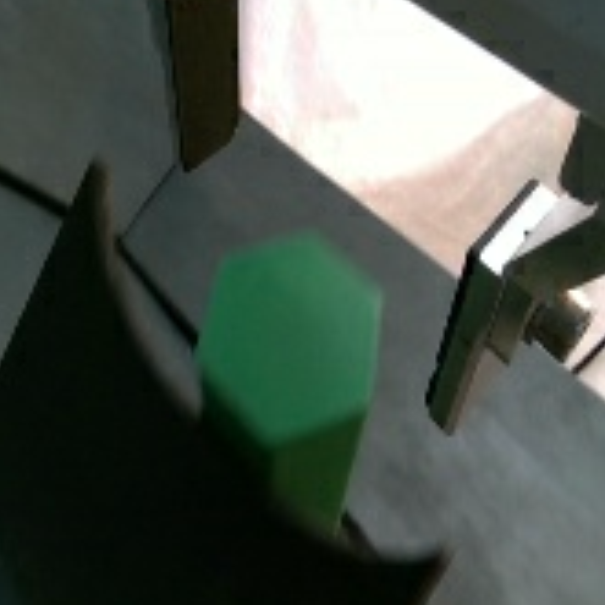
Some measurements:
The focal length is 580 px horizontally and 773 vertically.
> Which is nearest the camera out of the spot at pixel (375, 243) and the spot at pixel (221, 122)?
The spot at pixel (221, 122)
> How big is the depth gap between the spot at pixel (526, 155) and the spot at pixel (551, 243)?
About 46.8 cm
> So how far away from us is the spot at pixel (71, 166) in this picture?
About 44.4 cm
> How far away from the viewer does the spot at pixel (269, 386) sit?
About 11.5 cm
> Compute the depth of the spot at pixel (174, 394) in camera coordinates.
About 12.7 cm
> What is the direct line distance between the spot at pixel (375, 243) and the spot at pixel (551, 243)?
About 40.1 cm
